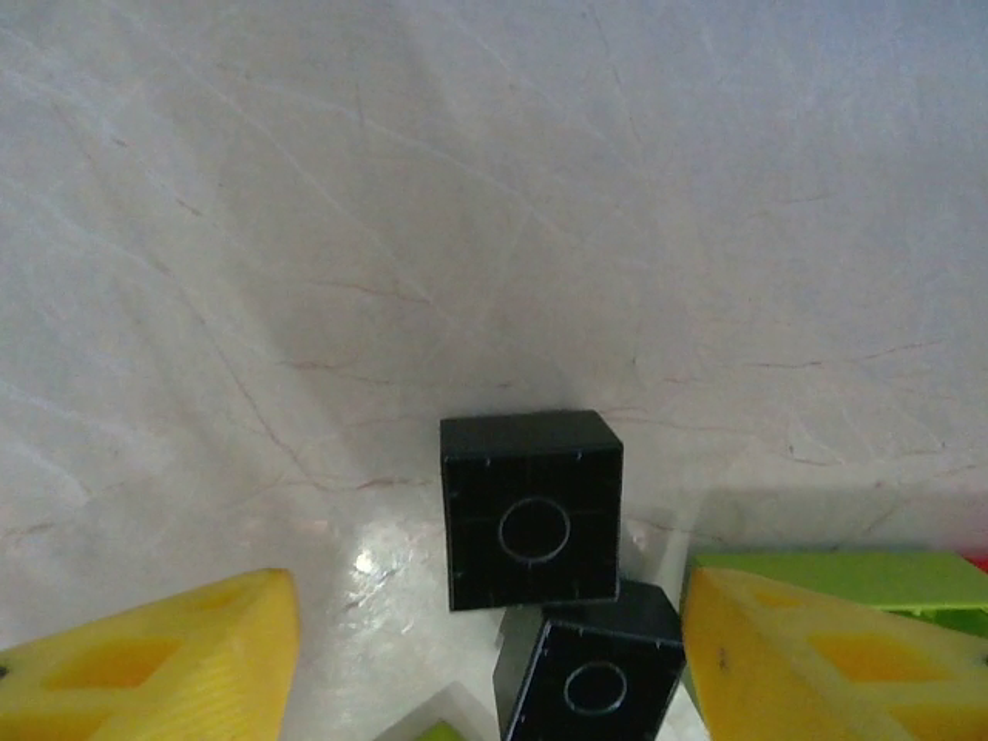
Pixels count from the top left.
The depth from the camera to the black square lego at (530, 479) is 11 cm.
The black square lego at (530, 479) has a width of 3 cm.
